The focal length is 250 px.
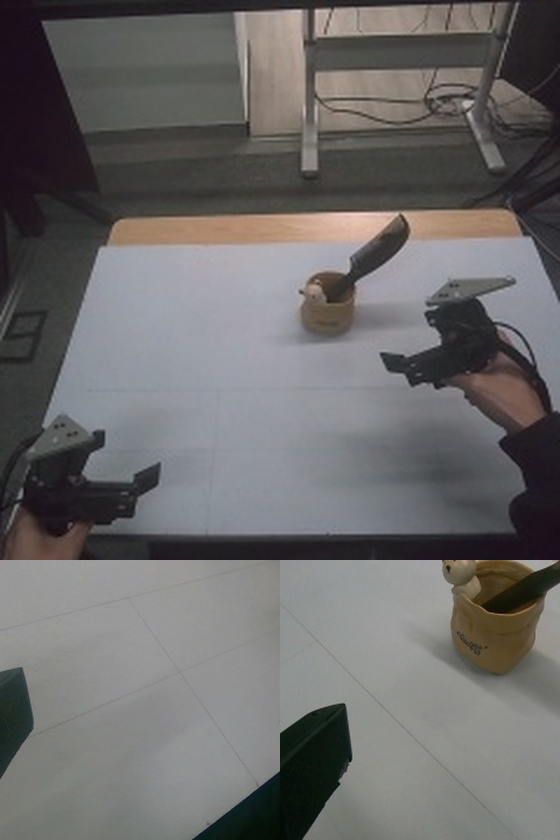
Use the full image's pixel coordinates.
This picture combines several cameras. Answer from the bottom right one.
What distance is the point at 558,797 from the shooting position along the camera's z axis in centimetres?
18.3

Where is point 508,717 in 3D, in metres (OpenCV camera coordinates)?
(0.080, 0.016, 0.223)

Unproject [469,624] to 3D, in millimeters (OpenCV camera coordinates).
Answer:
(43, -65, 215)

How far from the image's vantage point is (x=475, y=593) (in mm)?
204

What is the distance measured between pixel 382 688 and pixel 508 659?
129 millimetres

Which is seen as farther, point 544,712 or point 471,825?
point 544,712

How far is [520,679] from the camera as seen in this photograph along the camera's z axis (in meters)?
0.24

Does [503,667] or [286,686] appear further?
[286,686]

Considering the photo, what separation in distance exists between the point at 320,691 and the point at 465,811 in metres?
0.19

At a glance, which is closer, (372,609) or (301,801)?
(301,801)

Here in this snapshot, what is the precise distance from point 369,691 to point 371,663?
1.46 inches

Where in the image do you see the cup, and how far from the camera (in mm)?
(496,615), 186 mm

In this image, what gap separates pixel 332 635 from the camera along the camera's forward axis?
0.32 meters

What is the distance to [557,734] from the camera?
0.21m

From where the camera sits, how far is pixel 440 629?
0.969 ft

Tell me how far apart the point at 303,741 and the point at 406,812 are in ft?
0.51

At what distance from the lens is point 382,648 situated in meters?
0.30

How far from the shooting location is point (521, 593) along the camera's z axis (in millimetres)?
192
